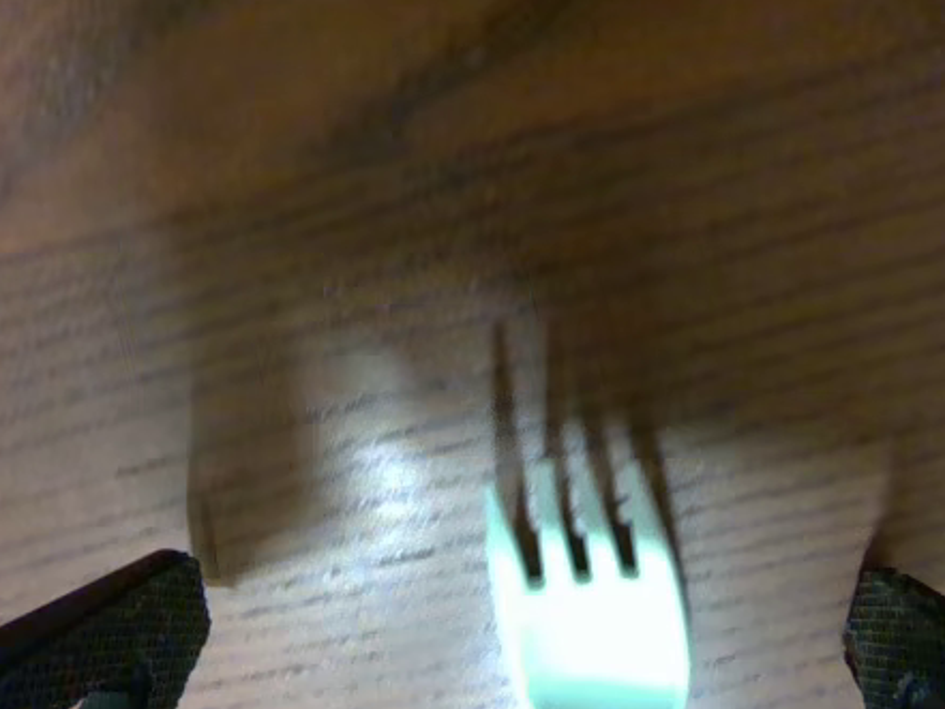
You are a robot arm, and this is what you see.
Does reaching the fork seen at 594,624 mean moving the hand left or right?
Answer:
right
